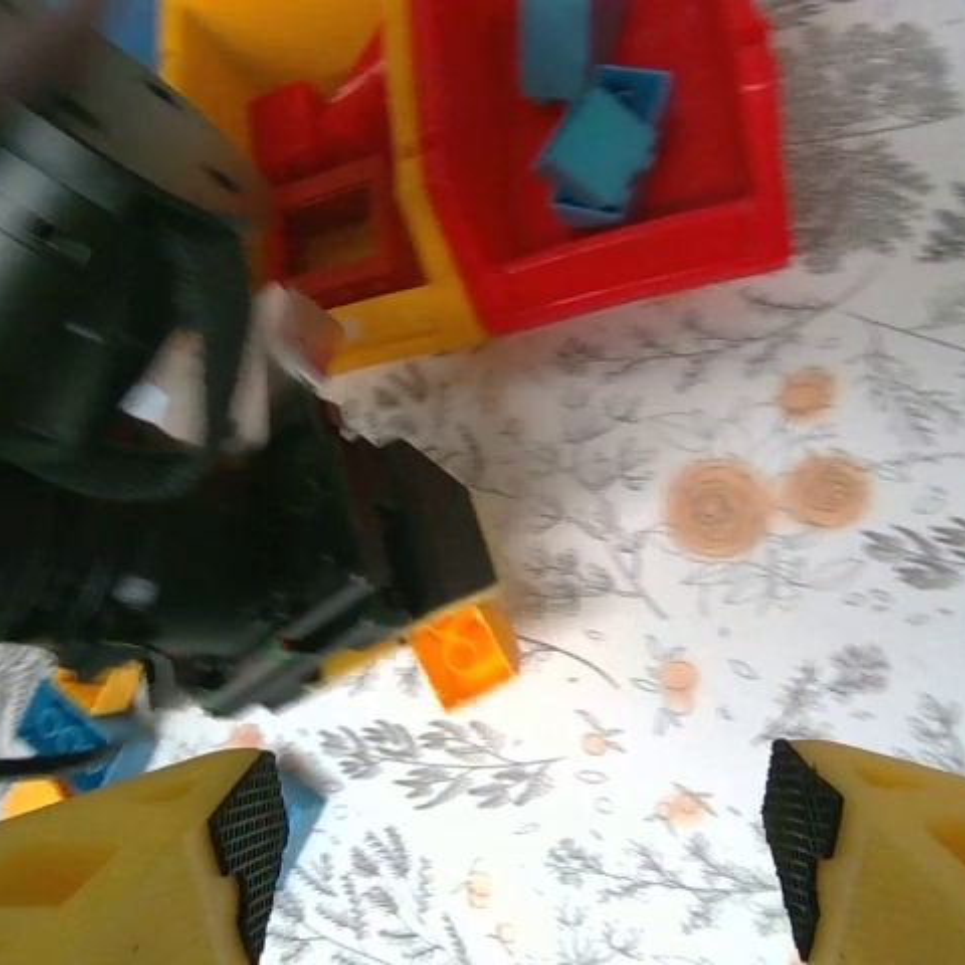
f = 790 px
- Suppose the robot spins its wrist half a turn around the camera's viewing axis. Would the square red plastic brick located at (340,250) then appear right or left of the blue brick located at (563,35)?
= right
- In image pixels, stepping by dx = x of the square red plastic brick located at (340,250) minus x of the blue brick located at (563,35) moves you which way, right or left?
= left
